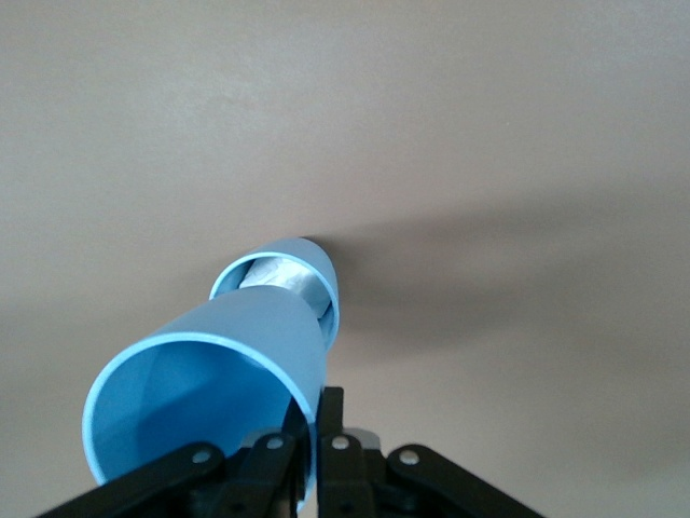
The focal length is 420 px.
1. Using depth, how far is the spot at pixel (466,167) from the sky-blue cup seen at (205,394)?
Best guess: 0.246 m.
2. What's the distance from my viewpoint to the spot at pixel (402,325)?
Depth: 0.360 m.
3. The spot at pixel (402,325) and the spot at pixel (510,186): distance?
approx 0.144 m
4. When you look at this picture and think about how far things are from the camera, which would you say is nearer, the sky-blue cup seen at (205,394) or the spot at pixel (198,43)?
That's the sky-blue cup seen at (205,394).
5. How far back from the lens is the spot at pixel (597,307)?
Looks like 0.351 m.
6. So how far away from us is the spot at pixel (229,241) in this picture?
Estimated at 0.346 m.
